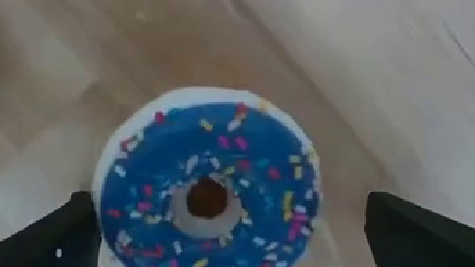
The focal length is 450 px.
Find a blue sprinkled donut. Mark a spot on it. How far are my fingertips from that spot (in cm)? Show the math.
Where the fingertips would meet: at (236, 211), depth ~ 10.9 cm
Blue sprinkled donut: at (211, 134), depth ~ 8.0 cm
Forward = object depth - fingertip depth = 8.0 - 10.9 = -2.9 cm
Right of the fingertips ~ -0.7 cm
Down from the fingertips ~ -1.9 cm
Total distance = sqrt(forward**2 + right**2 + down**2) = sqrt((-2.9)**2 + (-0.7)**2 + (-1.9)**2) = 3.5 cm
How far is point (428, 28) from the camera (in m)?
0.094
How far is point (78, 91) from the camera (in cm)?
9.9
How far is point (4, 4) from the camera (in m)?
0.093
